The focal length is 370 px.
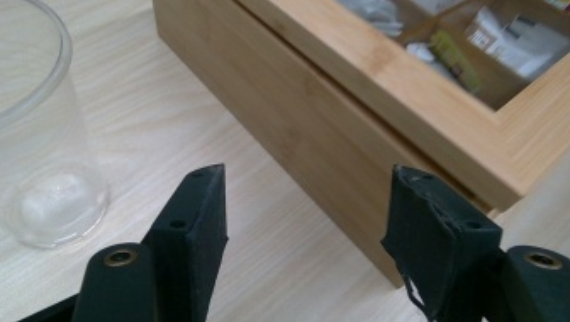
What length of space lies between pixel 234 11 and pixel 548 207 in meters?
0.214

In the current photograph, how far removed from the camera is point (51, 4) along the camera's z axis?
0.889 ft

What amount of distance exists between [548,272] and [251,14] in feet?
0.486

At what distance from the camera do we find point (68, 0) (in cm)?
27.6

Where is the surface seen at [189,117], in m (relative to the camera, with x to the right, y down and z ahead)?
(-0.059, -0.026, 0.226)

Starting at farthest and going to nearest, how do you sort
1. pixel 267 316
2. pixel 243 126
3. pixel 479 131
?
pixel 243 126, pixel 267 316, pixel 479 131

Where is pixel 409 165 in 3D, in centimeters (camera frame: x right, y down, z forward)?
(4.5, 0.2, 13.5)

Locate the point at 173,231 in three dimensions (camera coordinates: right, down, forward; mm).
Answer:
(-21, 14, 70)

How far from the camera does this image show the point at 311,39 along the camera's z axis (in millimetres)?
144

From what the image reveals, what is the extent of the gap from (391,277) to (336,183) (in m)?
0.054

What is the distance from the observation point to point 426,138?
12.3cm

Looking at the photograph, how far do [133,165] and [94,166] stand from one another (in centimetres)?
3.5

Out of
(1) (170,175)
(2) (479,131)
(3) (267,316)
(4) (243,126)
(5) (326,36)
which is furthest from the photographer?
(4) (243,126)

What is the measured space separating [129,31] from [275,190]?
0.164 m

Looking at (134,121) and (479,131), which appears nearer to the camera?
(479,131)

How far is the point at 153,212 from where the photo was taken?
7.38 inches

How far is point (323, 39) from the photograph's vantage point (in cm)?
14.0

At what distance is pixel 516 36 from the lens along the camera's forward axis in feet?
0.716

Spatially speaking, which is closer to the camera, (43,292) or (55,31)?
(55,31)

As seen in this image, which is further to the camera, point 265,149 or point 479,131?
point 265,149

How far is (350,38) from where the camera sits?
0.465 ft

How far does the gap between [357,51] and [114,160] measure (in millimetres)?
143

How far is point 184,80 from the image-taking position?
0.244m
